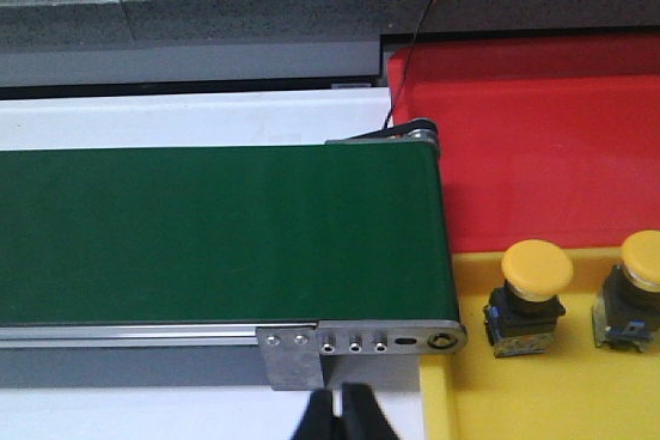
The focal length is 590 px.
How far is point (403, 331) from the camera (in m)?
0.313
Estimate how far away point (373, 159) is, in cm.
39.4
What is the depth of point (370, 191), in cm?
37.6
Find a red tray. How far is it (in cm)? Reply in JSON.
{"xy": [582, 140], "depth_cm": 50.5}
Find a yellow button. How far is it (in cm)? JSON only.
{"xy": [537, 268], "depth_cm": 32.1}
